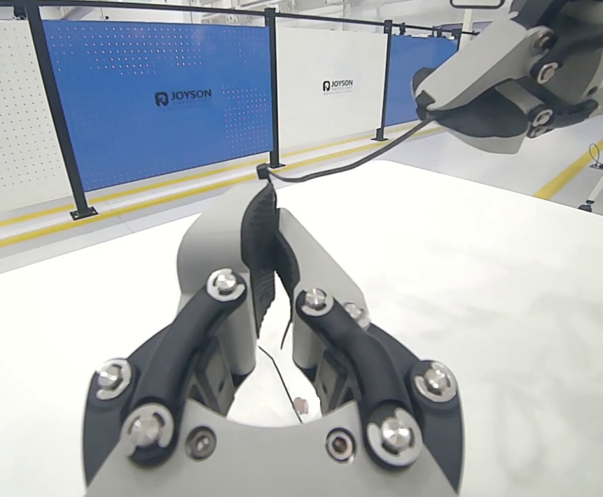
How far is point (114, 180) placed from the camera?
6.248 feet

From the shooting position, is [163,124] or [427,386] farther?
[163,124]

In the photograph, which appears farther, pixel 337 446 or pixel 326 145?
pixel 326 145

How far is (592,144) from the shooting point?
123.55 inches

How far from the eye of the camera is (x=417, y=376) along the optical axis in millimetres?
78

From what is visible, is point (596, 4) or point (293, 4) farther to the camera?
point (293, 4)

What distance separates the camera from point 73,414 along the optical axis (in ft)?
0.746

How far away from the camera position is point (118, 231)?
5.738 ft

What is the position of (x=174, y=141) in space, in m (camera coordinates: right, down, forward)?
(-0.812, -0.685, 2.033)

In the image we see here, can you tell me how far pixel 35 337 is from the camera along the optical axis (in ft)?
0.942

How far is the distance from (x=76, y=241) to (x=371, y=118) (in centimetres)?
276.4

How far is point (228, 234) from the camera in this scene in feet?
0.340

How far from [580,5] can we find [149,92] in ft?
6.887

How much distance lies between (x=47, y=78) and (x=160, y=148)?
70.2 centimetres

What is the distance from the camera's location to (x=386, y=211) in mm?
531

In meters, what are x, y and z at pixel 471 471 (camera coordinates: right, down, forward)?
(0.101, 0.134, 0.218)

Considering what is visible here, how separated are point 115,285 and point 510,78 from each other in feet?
1.274
